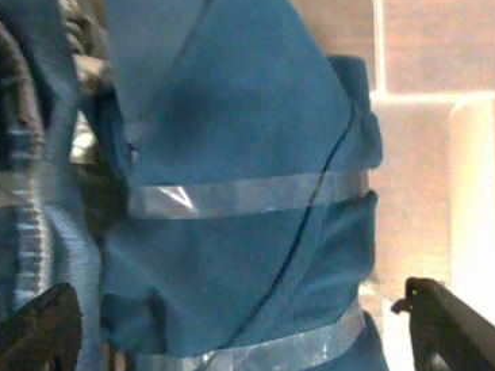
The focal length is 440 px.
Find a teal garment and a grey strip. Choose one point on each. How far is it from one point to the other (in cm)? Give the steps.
Teal garment: pixel (233, 107), depth ≈ 16.5 cm
Grey strip: pixel (245, 197), depth ≈ 16.4 cm
Difference in the image plane ≈ 3.4 cm
Depth difference = 16.5 - 16.4 = 0.1 cm
Straight-line distance = √(difference in the image plane² + depth difference²) = √(3.4² + 0.1²) = 3.4 cm
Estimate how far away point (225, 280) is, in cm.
16.0
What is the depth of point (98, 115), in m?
0.184
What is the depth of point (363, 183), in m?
0.187
